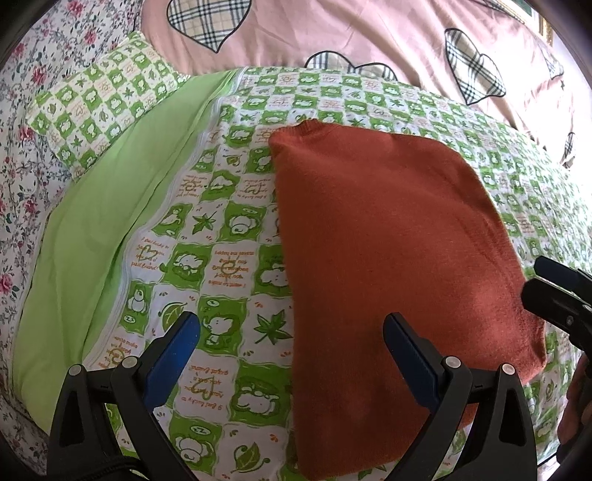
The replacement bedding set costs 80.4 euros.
> Along the viewing direction, how far away is the rust-orange knitted garment near x=389, y=259?
0.14 metres
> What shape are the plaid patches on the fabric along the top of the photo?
Heart-shaped.
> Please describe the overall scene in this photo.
A folded, rust-orange piece of fabric lies on a green-and-white patterned sheet. A small pillow in a matching pattern rests at the upper left, with floral fabric beside it and pink fabric behind. Dark gripper jaws extend into view from the bottom and right edges.
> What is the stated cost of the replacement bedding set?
The replacement bedding set costs 80.4 euros.
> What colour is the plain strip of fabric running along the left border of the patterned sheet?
Light green.
